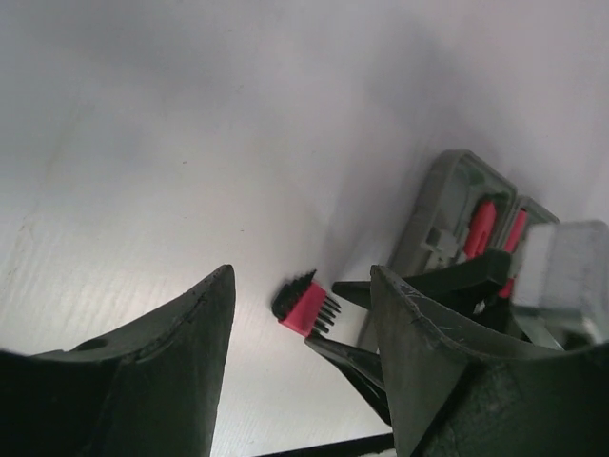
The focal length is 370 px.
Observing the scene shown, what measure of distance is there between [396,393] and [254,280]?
5.32 inches

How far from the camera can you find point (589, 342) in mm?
110

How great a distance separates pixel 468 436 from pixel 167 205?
0.533ft

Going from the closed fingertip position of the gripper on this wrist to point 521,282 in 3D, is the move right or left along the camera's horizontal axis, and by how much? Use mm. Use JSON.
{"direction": "right", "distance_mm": 77}

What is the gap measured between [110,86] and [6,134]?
4.3cm

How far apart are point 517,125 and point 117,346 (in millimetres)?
393

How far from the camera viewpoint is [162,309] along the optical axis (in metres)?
0.097

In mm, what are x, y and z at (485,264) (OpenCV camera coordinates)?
(90, 18, 186)

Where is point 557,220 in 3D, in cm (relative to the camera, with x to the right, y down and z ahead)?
(29.3, -1.0, 42.9)

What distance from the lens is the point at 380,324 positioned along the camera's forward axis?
0.434 ft

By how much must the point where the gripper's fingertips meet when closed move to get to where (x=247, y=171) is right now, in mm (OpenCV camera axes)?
(-31, -50, 56)

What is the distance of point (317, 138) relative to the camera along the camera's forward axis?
0.226 m

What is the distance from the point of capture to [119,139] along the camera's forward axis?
0.164 meters

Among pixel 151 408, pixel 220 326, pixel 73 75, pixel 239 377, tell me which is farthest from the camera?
pixel 239 377

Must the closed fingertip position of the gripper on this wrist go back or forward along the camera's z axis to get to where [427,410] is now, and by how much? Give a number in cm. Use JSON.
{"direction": "back", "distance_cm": 6.8}

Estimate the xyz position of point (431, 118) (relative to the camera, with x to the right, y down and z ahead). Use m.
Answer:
(0.094, -0.084, 0.280)

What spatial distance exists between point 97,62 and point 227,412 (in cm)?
21.9

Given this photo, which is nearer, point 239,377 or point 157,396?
point 157,396

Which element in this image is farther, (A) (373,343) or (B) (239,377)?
(A) (373,343)

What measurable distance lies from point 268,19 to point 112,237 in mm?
133

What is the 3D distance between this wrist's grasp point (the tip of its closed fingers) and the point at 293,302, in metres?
0.103

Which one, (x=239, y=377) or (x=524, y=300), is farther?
(x=239, y=377)

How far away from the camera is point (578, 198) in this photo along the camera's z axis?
50.4 centimetres

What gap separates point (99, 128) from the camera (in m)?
0.158

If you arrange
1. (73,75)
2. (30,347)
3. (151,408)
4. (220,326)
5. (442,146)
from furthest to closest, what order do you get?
1. (442,146)
2. (30,347)
3. (73,75)
4. (220,326)
5. (151,408)

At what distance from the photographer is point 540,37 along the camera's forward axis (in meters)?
0.334

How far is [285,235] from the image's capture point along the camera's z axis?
0.766 ft
